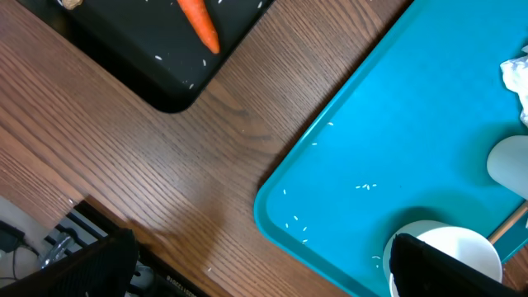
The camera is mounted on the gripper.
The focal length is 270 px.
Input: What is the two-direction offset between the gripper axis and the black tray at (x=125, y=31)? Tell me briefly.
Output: 0.135 m left and 0.061 m up to line up with the black tray at (x=125, y=31).
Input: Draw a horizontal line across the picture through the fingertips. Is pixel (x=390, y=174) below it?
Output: No.
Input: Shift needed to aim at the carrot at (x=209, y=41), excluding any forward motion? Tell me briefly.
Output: You'd go 0.051 m left and 0.052 m up.
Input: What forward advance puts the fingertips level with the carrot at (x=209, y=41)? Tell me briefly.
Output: The carrot at (x=209, y=41): 0.197 m.
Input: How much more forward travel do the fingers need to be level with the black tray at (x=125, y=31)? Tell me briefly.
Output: Looks like 0.212 m.
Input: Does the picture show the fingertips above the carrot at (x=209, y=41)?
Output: No.
